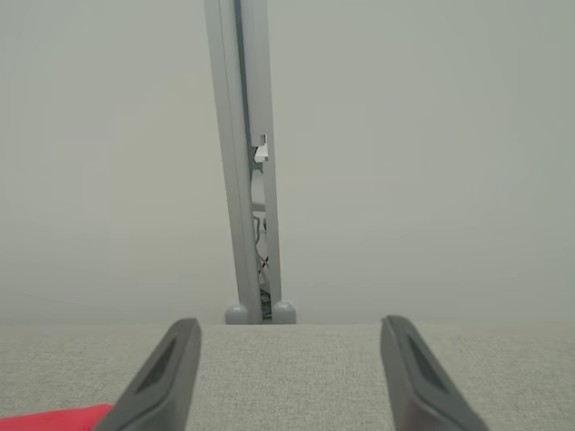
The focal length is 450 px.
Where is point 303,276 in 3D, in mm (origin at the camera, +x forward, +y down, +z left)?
(709, 97, -24)

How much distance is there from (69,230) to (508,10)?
2.188 ft

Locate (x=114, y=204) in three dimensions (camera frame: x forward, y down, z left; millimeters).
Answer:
(676, -15, 259)

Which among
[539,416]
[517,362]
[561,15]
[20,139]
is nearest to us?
[539,416]

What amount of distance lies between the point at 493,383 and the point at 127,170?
0.549m

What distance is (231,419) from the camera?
282mm

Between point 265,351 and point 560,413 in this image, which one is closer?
point 560,413

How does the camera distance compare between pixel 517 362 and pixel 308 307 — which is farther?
pixel 308 307

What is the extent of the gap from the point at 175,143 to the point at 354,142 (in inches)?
9.78

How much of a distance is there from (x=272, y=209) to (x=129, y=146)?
22.0cm

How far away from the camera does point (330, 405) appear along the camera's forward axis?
29.7cm

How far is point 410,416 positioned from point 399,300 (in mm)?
654

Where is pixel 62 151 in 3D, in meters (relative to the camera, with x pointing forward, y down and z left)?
(0.655, -0.089, 0.322)

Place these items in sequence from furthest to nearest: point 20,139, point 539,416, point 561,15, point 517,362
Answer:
1. point 20,139
2. point 561,15
3. point 517,362
4. point 539,416

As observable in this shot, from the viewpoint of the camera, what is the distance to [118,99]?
0.633 m

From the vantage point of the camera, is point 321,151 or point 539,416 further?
point 321,151

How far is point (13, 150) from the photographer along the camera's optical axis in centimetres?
65.6

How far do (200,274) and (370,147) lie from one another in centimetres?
32.1

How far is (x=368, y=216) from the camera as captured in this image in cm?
67.0

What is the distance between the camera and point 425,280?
0.694m

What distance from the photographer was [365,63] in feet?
2.003

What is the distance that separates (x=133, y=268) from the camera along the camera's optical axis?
70.5 cm

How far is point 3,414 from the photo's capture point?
0.291 metres
